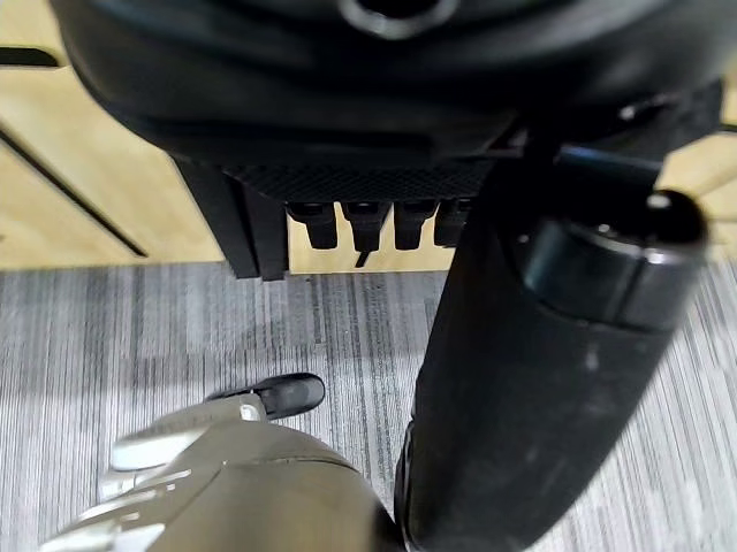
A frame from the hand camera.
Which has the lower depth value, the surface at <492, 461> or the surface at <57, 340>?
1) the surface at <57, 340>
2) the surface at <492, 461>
2
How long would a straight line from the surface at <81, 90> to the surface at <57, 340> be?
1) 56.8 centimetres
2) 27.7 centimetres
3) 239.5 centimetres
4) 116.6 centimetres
1
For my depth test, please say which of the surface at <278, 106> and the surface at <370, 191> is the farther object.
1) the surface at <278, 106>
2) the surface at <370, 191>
2
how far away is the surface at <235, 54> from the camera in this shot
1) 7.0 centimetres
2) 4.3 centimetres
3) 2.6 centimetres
2
